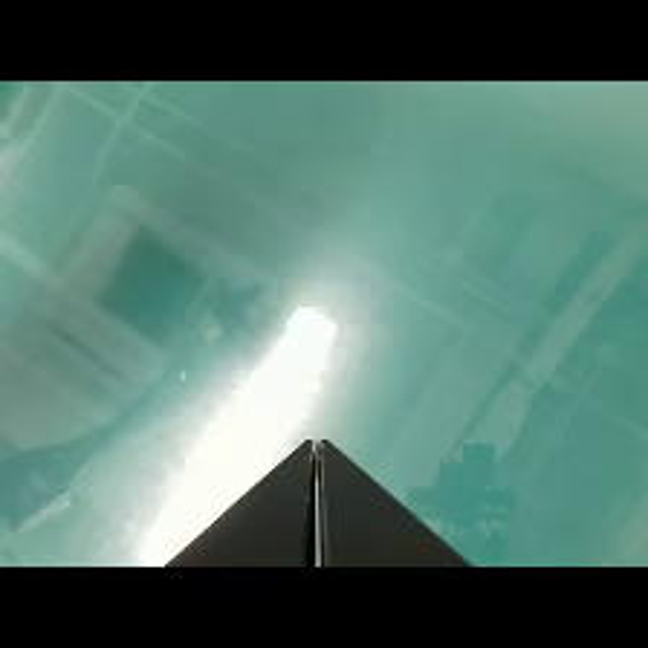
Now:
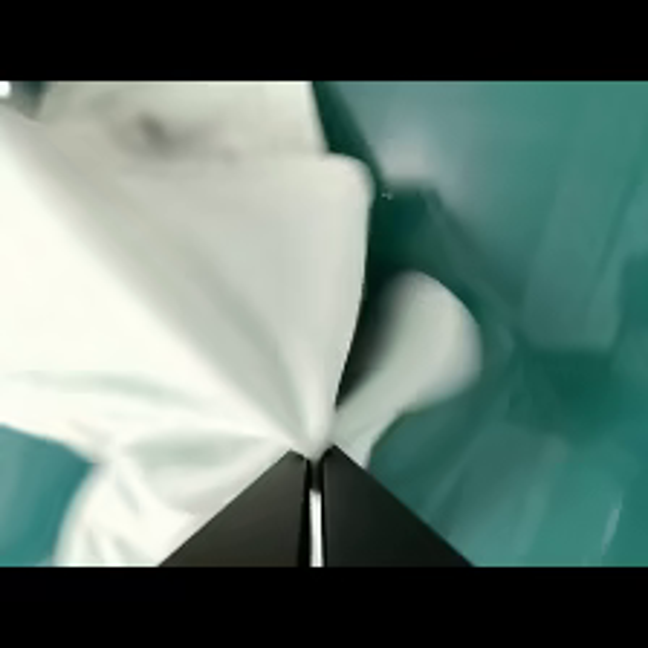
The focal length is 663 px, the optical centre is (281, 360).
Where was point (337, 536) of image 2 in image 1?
on the gripper
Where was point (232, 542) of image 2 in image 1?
on the gripper
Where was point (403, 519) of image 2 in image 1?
on the gripper
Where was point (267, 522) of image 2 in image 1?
on the gripper
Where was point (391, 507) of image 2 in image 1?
on the gripper
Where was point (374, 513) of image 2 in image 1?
on the gripper
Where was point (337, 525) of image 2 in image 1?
on the gripper
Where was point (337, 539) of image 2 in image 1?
on the gripper
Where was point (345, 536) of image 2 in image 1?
on the gripper
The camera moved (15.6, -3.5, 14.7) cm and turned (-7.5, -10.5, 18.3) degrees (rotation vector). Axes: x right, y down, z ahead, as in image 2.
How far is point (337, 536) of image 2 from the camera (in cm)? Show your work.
Match in image 1: it moves with the camera, so can't triangulate
Depth by eye ≈ 11.8 cm
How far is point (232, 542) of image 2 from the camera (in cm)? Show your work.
Match in image 1: it moves with the camera, so can't triangulate
Depth by eye ≈ 11.2 cm
